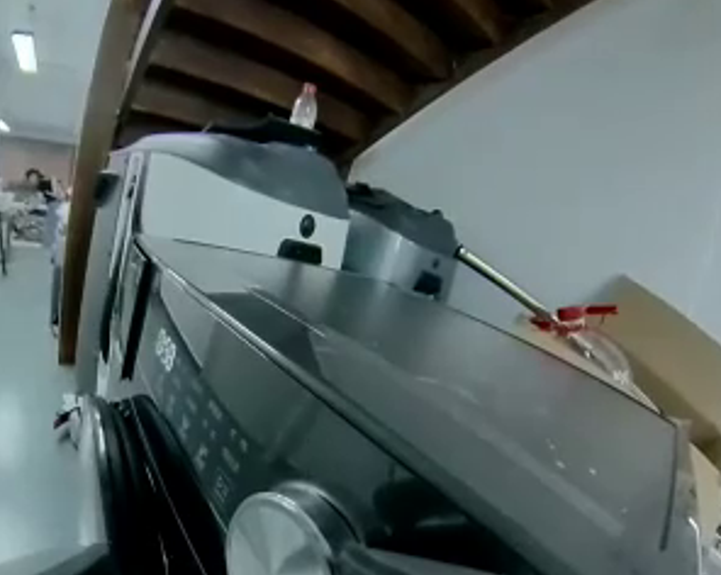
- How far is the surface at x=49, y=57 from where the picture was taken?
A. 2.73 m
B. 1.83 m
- A. 2.73 m
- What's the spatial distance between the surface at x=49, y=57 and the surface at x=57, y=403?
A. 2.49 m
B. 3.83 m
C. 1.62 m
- B. 3.83 m
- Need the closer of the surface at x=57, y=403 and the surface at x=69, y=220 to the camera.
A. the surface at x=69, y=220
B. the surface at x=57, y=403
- B. the surface at x=57, y=403
